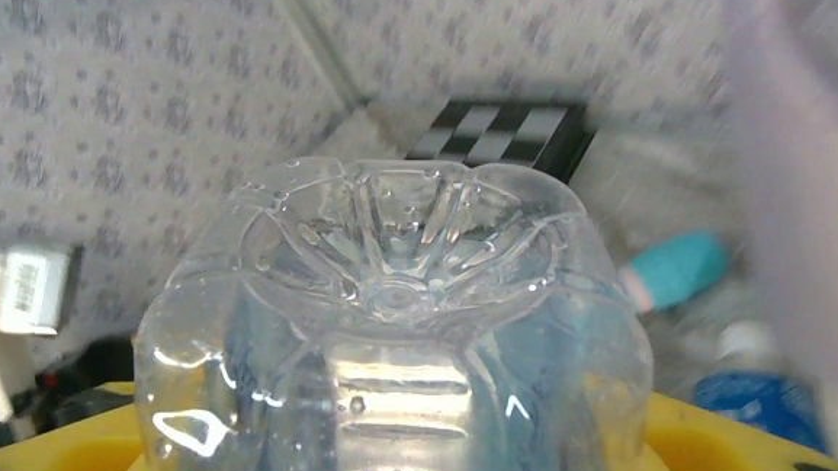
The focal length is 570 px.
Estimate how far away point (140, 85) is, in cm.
71.3
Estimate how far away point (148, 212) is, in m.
0.749
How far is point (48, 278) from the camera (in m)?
0.249
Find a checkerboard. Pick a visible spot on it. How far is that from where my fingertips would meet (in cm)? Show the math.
Where the fingertips would meet: at (391, 404), depth ≈ 9.3 cm
Checkerboard: at (536, 134), depth ≈ 58.1 cm
Ahead = object depth - fingertip depth = 58.1 - 9.3 = 48.8 cm
Right of the fingertips ≈ 15.4 cm
Down from the fingertips ≈ -9.2 cm
Straight-line distance = √(ahead² + right² + down²) = √(48.8² + 15.4² + (-9.2)²) = 52.0 cm
